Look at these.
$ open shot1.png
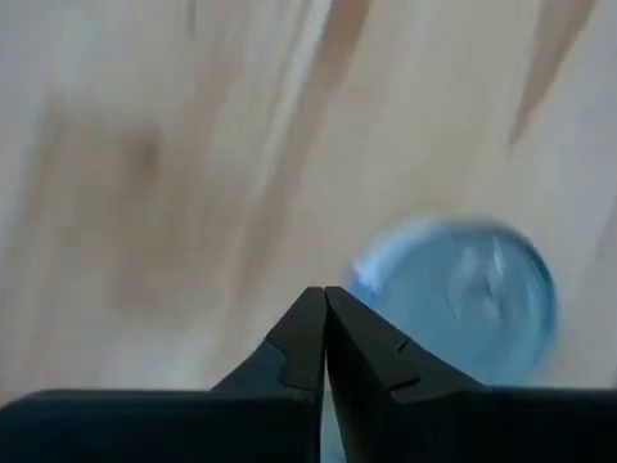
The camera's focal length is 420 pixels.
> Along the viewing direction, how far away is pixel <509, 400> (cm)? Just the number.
3.6
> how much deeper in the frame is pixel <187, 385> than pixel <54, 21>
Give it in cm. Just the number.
3.0
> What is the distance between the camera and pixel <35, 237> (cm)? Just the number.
15.3
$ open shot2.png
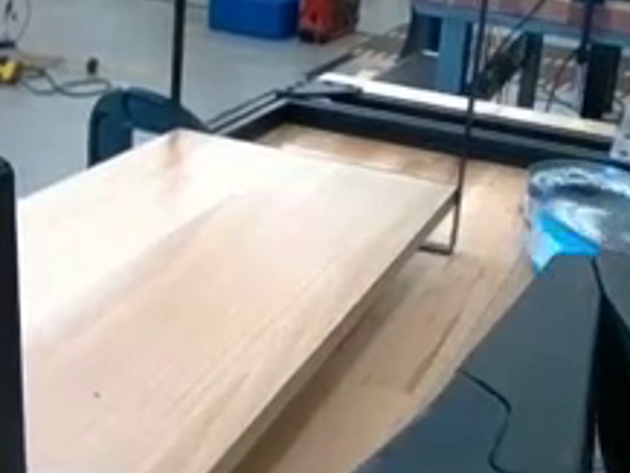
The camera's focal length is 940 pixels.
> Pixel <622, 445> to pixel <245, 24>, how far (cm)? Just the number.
461.3
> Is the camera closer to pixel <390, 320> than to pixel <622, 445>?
No.
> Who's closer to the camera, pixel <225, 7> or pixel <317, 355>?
pixel <317, 355>
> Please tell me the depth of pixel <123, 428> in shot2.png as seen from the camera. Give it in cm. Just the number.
35.5
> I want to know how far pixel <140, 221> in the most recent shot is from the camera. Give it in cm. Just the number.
51.5
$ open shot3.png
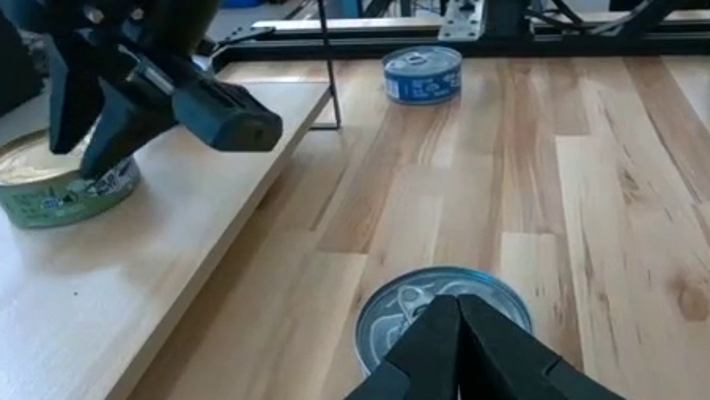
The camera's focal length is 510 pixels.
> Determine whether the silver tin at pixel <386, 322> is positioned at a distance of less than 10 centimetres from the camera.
No.
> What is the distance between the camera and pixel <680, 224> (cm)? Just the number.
32.1
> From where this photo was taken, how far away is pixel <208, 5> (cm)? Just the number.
27.8
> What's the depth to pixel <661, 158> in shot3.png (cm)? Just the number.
39.0
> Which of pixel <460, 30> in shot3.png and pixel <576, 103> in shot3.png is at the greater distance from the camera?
pixel <460, 30> in shot3.png
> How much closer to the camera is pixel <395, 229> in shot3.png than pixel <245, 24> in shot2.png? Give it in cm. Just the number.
420.6
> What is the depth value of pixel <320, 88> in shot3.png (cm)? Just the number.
47.8
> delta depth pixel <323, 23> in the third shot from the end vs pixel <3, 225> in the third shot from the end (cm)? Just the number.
2.3
